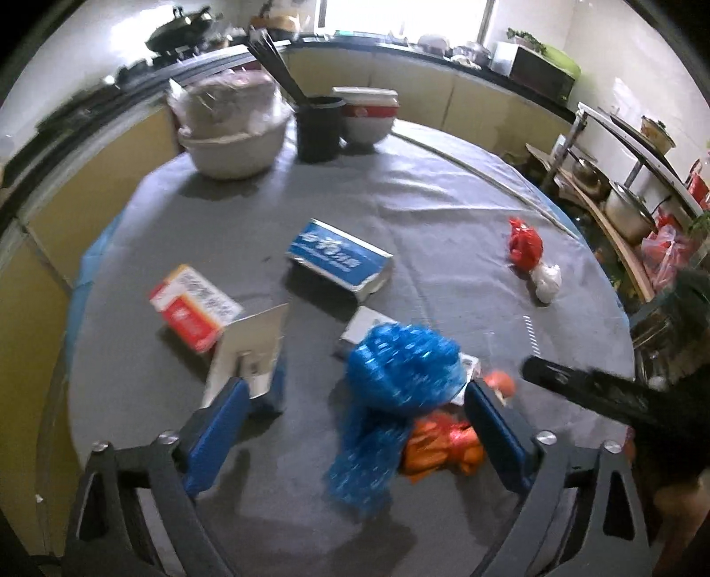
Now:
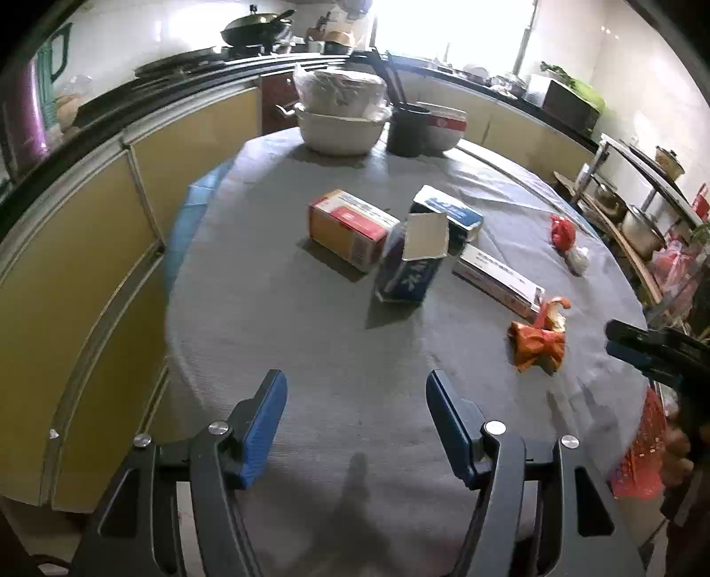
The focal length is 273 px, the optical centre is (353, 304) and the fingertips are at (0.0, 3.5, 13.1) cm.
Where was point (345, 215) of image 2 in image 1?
[177, 312]
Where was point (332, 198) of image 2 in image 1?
[172, 283]
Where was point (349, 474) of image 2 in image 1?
out of view
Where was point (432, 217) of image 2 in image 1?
[257, 319]
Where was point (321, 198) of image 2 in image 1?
[160, 285]
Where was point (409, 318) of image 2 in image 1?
[267, 432]
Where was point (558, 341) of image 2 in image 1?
[472, 446]
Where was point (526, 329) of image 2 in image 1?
[420, 443]
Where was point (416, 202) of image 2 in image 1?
[288, 255]
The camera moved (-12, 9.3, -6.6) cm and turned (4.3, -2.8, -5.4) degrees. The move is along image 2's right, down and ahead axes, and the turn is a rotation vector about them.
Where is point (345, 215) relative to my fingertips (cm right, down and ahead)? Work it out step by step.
Match in image 1: (177, 312)
Lens distortion: too large to triangulate
Depth ≈ 25.4 cm
Right of the camera ≈ -0.9 cm
Down from the camera ≈ -8.7 cm
From the fingertips = (right, down, depth) - fingertips = (-0.9, -8.7, 25.4) - (0.0, 3.5, 13.1) = (-0.9, -12.2, 12.3) cm
Is that point where the fingertips would close? no
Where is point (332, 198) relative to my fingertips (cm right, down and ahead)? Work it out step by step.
Match in image 1: (172, 283)
Lens distortion: too large to triangulate
Depth ≈ 26.9 cm
Right of the camera ≈ -2.2 cm
Down from the camera ≈ -11.1 cm
From the fingertips = (right, down, depth) - fingertips = (-2.2, -11.1, 26.9) - (0.0, 3.5, 13.1) = (-2.2, -14.6, 13.8) cm
Is that point where the fingertips would close? no
